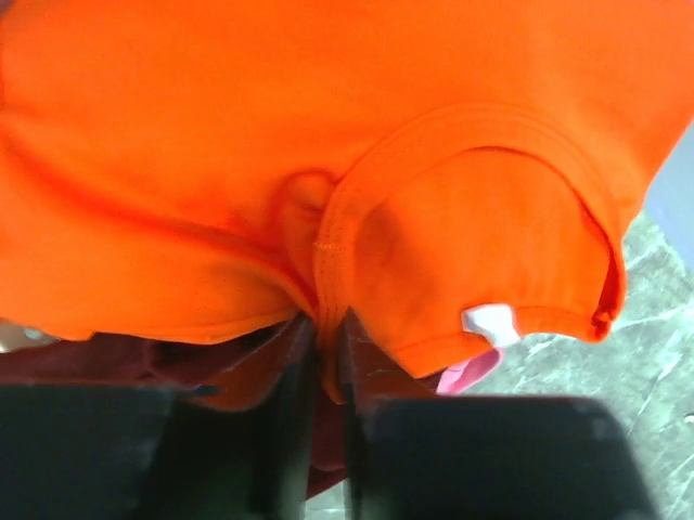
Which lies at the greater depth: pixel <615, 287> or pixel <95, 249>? pixel <615, 287>
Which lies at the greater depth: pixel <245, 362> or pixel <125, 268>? pixel <125, 268>
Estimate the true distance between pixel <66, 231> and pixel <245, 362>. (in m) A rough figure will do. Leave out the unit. 0.08
